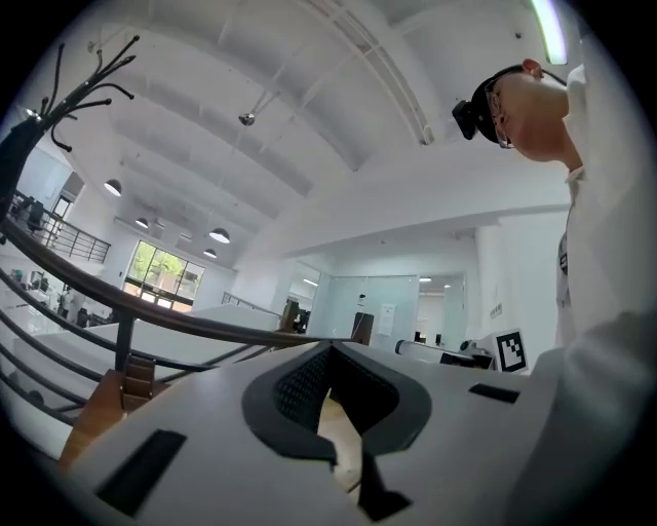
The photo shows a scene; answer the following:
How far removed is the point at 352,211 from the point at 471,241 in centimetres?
256.8

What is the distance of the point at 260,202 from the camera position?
12.799 feet

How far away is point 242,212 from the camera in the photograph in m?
4.145

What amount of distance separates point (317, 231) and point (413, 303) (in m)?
2.346

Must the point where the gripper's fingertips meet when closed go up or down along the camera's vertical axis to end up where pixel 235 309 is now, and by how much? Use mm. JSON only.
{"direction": "down", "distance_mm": 581}

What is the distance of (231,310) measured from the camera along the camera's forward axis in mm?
1881

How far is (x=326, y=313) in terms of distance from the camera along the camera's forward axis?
4.265 m

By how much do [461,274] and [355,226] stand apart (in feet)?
7.925

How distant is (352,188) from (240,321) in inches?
102.71

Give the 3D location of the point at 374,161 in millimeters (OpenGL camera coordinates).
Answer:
(732, 1642, -2180)

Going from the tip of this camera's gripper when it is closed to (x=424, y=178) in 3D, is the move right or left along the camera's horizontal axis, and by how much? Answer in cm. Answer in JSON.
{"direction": "right", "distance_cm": 105.6}

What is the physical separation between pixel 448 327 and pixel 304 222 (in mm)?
3616

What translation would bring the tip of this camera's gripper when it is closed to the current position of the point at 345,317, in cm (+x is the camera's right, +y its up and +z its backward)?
(42.2, -132.6, -371.4)

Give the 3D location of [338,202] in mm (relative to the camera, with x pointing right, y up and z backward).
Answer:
(159, 999, -2435)

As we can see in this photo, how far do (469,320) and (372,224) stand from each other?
2.476 metres

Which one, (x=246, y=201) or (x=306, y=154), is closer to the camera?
(x=306, y=154)

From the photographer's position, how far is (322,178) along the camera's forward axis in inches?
117.37

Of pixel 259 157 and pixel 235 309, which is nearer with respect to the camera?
pixel 235 309

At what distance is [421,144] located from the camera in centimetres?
156.9

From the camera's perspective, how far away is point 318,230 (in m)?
2.538

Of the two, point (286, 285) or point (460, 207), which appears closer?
point (460, 207)

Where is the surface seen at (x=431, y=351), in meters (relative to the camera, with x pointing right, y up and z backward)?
(0.142, -0.121, -0.174)

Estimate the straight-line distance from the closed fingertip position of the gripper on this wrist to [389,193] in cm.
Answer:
200.1

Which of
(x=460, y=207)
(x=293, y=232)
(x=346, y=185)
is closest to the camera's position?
(x=460, y=207)

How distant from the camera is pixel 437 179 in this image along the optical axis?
1.316 m

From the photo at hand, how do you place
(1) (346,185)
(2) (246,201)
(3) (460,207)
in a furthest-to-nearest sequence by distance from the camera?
(2) (246,201) > (1) (346,185) > (3) (460,207)

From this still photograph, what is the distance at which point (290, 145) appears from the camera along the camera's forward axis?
2.351m
